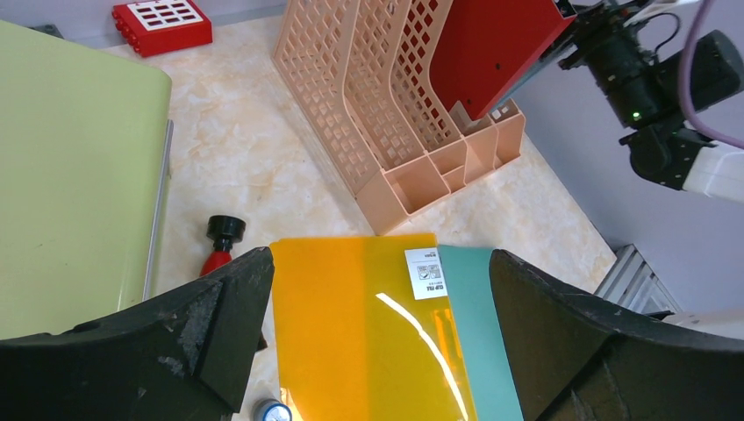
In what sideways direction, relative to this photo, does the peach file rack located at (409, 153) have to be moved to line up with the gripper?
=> left
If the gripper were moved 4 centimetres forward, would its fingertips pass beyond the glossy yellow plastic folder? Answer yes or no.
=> no
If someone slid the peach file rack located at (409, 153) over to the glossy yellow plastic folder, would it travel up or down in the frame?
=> down
